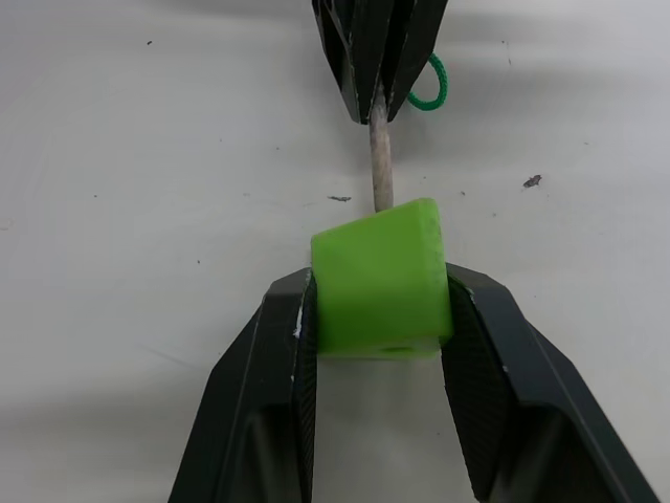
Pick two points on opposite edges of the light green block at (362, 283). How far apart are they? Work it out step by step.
Actual size ~ 2.7 cm
Endpoints: (317, 288), (446, 274)
Size in the image = sqrt((446 - 317)**2 + (288 - 274)**2) = 130 px
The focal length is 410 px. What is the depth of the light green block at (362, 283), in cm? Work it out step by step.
Depth = focal length * actual size / size in the image = 410 * 2.7 / 130 = 8.5 cm
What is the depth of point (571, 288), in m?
0.114
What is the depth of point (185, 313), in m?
0.098
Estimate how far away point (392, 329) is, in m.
0.078
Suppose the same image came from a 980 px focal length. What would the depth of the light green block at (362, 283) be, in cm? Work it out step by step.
Depth = focal length * actual size / size in the image = 980 * 2.7 / 130 = 20.4 cm
